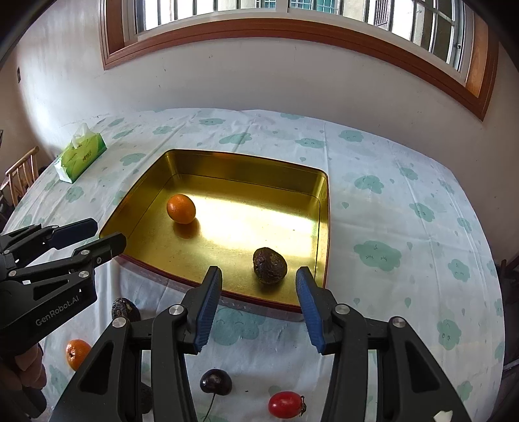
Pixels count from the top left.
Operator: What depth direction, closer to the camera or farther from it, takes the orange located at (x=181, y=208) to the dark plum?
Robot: closer
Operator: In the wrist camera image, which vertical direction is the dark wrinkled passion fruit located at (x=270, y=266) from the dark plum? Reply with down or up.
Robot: up
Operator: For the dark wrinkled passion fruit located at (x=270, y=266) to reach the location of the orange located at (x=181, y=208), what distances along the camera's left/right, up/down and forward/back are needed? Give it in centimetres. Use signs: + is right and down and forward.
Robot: -10.1, -5.6, 3.9
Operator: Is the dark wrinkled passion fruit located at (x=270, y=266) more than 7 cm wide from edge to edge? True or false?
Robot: False
